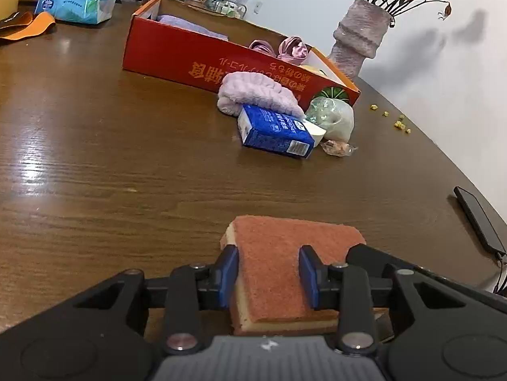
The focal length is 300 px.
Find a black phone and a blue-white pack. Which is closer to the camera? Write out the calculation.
Black phone: at (472, 208), depth: about 45.5 cm
Blue-white pack: at (266, 129), depth: about 29.9 cm
Compare the depths: 29.9 < 45.5
Closer to the camera: blue-white pack
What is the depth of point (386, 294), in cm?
9.3
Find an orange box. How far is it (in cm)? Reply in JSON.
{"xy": [157, 50], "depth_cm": 31.8}
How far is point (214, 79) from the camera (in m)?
0.361
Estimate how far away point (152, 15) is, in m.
0.407
